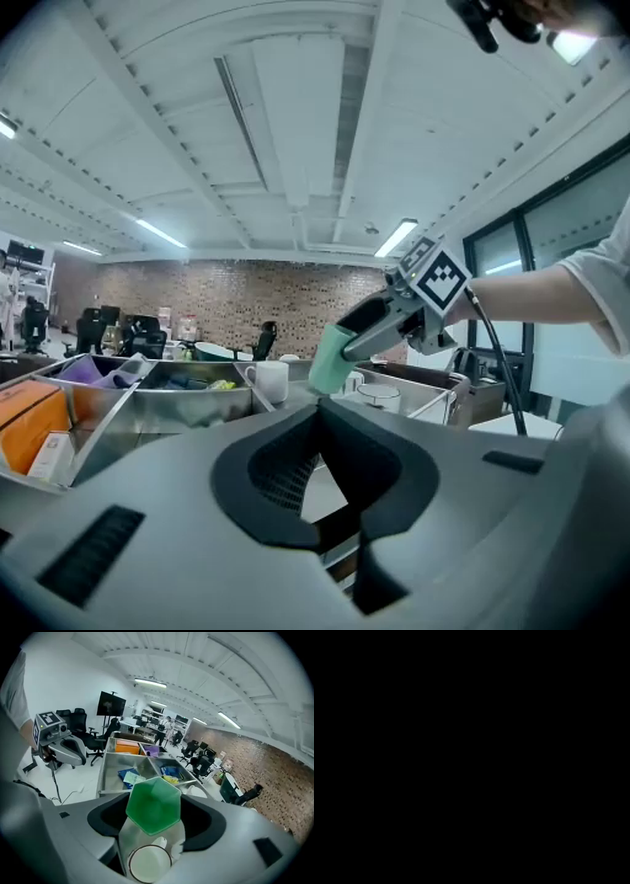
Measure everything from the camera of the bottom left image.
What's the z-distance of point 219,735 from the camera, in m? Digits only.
3.71
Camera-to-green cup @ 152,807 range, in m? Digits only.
0.08
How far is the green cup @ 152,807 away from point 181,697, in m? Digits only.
4.52
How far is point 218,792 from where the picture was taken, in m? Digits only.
2.29
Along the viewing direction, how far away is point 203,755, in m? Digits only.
2.00
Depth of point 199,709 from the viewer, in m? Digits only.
3.60
